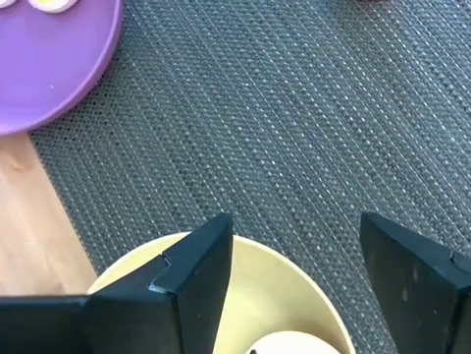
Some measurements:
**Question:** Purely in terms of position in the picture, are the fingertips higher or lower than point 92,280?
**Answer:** Higher

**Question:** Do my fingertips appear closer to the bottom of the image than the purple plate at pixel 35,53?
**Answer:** Yes

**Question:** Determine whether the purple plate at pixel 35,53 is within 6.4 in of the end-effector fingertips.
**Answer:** No

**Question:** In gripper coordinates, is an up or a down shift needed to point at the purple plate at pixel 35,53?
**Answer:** Up

